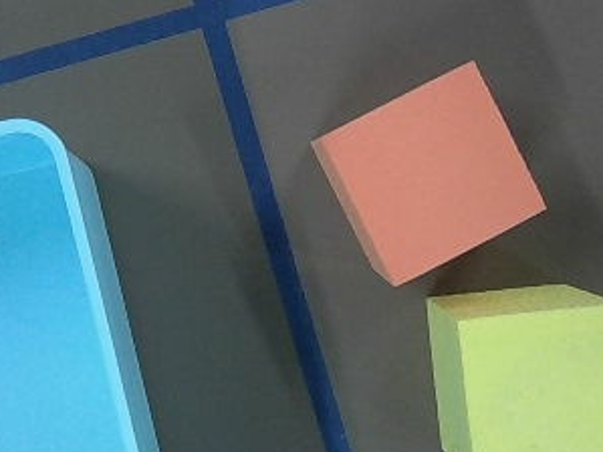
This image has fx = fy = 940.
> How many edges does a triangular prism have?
A triangular prism has nine edges.
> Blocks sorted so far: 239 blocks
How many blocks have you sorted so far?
239 blocks
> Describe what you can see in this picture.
A salmon-orange block and a yellow-green block sit on a dark grey surface marked with blue lines, with part of a bright blue tray-like object at the left.
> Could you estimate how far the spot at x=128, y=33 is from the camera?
38.6 cm
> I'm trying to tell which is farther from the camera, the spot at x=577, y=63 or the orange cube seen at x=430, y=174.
the spot at x=577, y=63
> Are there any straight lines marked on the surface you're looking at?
Yes, there are.
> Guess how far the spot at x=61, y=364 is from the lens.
39.3 cm
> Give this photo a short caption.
Blocks and a tray from above
